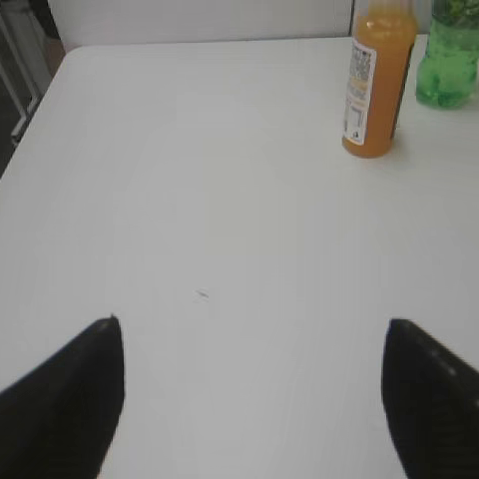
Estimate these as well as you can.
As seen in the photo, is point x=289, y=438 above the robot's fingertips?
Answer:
no
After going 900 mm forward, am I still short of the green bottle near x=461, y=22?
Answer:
no
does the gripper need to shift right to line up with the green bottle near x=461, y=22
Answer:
yes
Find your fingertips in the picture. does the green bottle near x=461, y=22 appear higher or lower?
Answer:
higher
